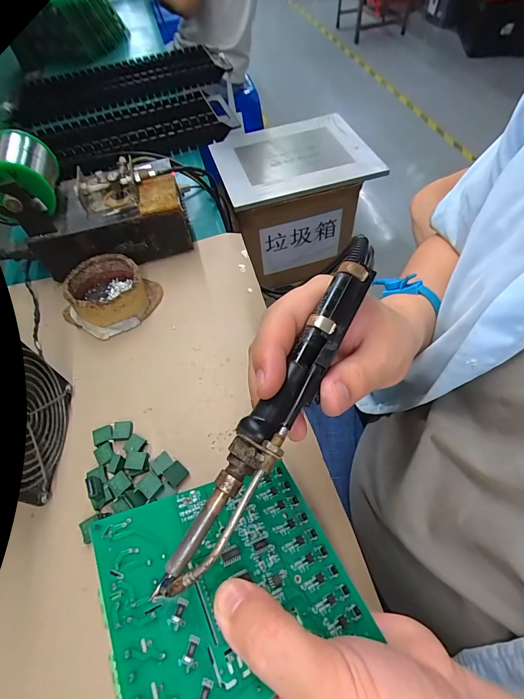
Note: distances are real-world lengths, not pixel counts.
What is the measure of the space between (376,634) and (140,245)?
16.82 inches

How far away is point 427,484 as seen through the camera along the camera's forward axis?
0.874ft

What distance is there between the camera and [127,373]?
1.215 feet

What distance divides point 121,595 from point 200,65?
0.919 m

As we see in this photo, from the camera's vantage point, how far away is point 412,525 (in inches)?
10.40

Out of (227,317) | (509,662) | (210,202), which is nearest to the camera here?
(509,662)

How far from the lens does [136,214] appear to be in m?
0.407

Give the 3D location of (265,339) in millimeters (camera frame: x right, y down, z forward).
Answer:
(2, -5, 179)

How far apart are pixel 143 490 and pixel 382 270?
164.1cm

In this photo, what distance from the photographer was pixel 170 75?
72.4 cm

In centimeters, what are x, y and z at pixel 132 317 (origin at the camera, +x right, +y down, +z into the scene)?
(-14.9, -3.6, 40.1)

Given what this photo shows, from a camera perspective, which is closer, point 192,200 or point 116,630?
point 116,630

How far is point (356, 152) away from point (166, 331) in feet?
3.647

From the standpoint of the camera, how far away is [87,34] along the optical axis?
844 millimetres

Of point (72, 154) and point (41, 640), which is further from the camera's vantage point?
point (72, 154)

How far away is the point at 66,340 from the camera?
415 mm

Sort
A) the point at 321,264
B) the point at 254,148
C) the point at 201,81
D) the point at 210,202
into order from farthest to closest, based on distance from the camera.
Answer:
the point at 321,264 → the point at 254,148 → the point at 201,81 → the point at 210,202

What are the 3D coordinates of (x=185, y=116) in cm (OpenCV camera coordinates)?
(-13.4, -40.8, 61.5)

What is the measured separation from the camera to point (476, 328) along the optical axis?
8.81 inches

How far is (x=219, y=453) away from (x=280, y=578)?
5.73 inches

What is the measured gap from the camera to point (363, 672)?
139 mm

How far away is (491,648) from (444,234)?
0.351 m

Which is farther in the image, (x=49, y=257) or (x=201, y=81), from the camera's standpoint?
(x=201, y=81)
